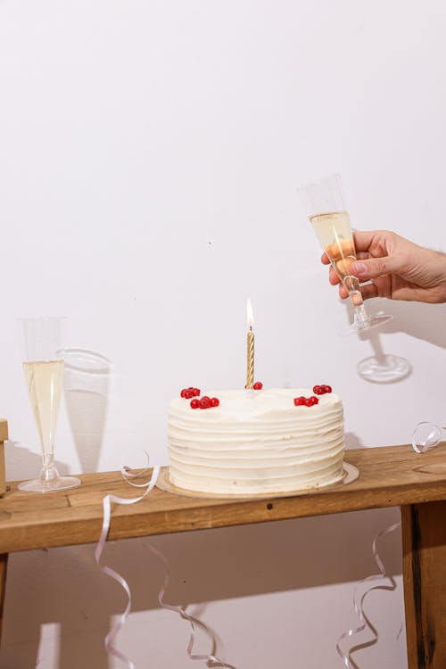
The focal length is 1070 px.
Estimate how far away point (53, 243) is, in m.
1.242
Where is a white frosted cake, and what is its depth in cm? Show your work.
Position in the image: (256, 441)
Edge pixels: (169, 447), (343, 436)
Apparent size = √((343 − 169)² + (447 − 436)²) = 174 px
Physical size ≈ 17.4 cm
Distance = focal length × physical size / apparent size = 1070 × 17.4 / 174 = 107.0 cm
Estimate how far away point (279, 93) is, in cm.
134.9
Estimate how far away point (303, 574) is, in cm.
136.4
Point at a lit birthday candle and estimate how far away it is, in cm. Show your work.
Position in the image: (250, 347)
Edge pixels: (248, 298), (251, 392)
Apparent size = √((251 − 248)² + (392 − 298)²) = 94 px
Physical size ≈ 10.0 cm
Distance = focal length × physical size / apparent size = 1070 × 10.0 / 94 = 113.8 cm
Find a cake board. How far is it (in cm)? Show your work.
Position in the image: (177, 491)
Edge pixels: (160, 489), (358, 476)
Apparent size = √((358 − 160)² + (489 − 476)²) = 198 px
Physical size ≈ 21.1 cm
Distance = focal length × physical size / apparent size = 1070 × 21.1 / 198 = 114.0 cm
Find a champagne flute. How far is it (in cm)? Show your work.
Position in the image: (45, 394)
Edge pixels: (40, 317), (51, 491)
Apparent size = √((51 − 40)² + (491 − 317)²) = 174 px
Physical size ≈ 18.3 cm
Distance = focal length × physical size / apparent size = 1070 × 18.3 / 174 = 112.5 cm
